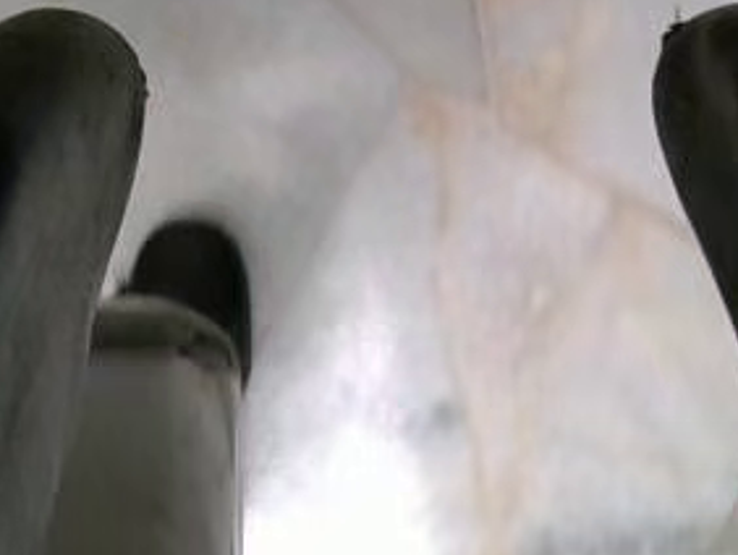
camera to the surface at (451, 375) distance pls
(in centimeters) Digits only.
65.9
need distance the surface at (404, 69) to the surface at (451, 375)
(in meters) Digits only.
0.190
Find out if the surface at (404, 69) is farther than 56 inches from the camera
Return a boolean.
False
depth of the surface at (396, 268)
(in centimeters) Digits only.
64.4
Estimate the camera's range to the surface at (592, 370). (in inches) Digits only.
26.2
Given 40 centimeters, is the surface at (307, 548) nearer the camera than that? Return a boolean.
False
